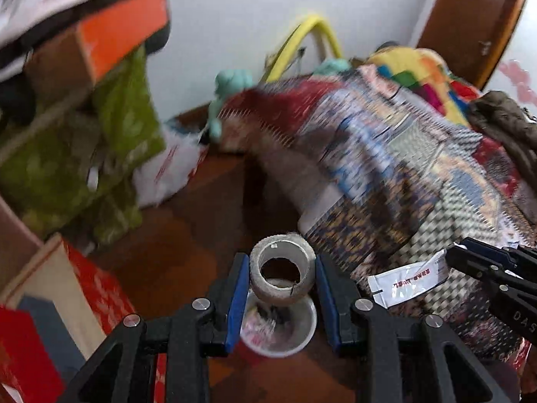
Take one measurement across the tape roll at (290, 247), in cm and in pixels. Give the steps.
True span ≈ 3.7 cm
Edge pixels: (282, 234), (282, 306)
Span in the image = 306 - 234 = 72 px
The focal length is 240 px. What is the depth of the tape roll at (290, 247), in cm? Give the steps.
Depth = focal length * true span / span in the image = 240 * 3.7 / 72 = 12.3 cm
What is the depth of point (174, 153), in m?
0.747
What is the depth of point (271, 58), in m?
1.125
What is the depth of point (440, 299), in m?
0.362
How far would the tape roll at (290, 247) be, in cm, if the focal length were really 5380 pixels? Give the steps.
Depth = focal length * true span / span in the image = 5380 * 3.7 / 72 = 276.5 cm
